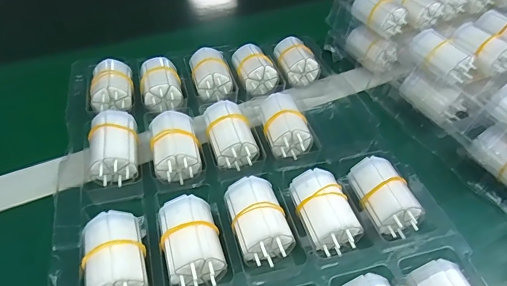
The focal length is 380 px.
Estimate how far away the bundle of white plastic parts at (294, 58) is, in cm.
44.0
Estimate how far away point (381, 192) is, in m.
0.291
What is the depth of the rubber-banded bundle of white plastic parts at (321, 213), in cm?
29.6
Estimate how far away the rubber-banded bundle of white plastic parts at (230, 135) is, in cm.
34.6
